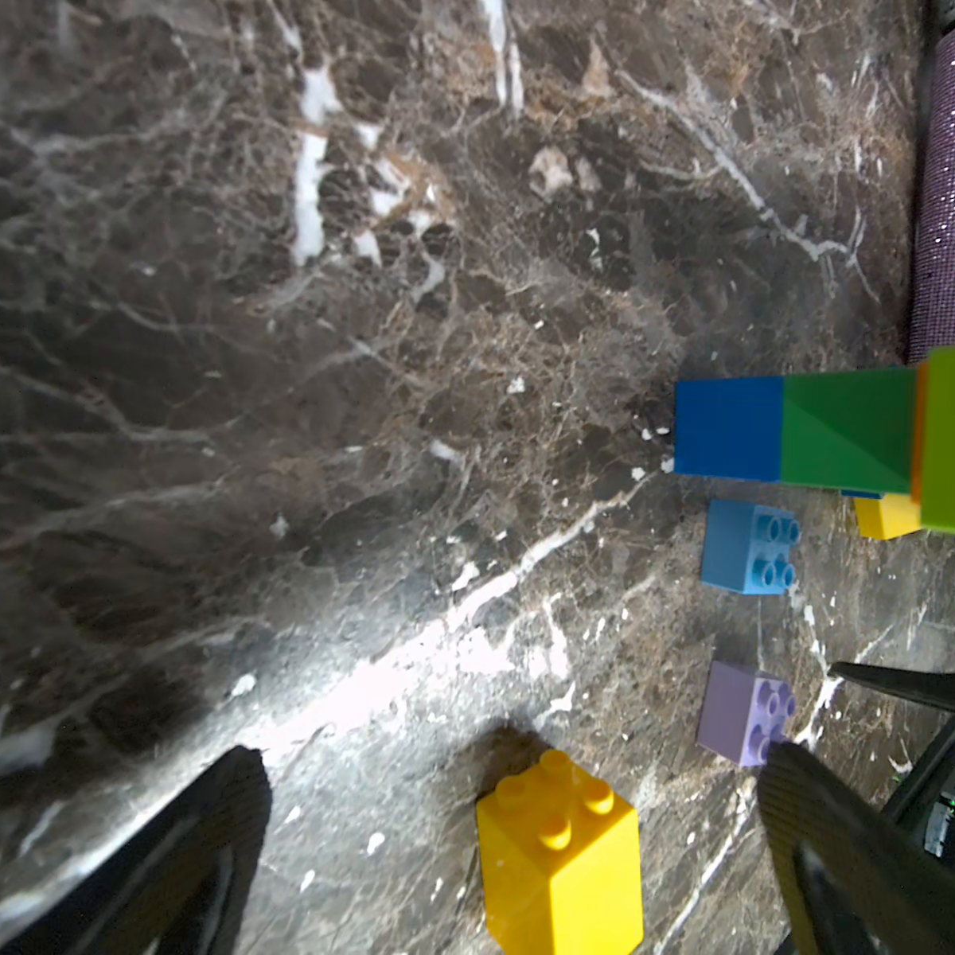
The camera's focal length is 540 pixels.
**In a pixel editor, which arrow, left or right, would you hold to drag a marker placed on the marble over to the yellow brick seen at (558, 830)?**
right

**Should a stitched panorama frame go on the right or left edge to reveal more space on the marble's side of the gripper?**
left

